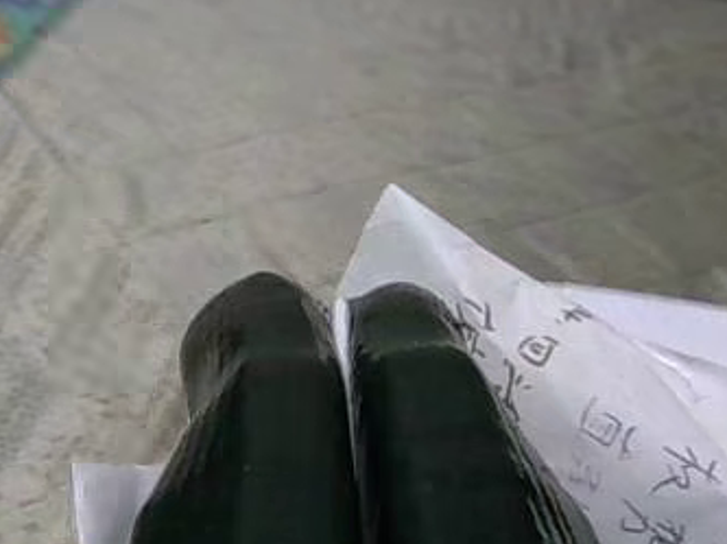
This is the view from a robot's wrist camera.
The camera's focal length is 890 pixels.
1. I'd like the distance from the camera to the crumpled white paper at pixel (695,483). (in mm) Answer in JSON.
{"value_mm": 87}
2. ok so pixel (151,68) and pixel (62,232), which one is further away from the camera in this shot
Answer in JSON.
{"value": "pixel (151,68)"}
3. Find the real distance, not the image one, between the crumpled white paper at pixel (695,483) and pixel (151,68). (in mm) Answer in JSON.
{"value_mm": 786}
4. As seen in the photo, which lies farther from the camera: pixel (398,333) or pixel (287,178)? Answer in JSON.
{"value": "pixel (287,178)"}
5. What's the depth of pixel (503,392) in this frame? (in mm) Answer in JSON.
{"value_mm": 95}
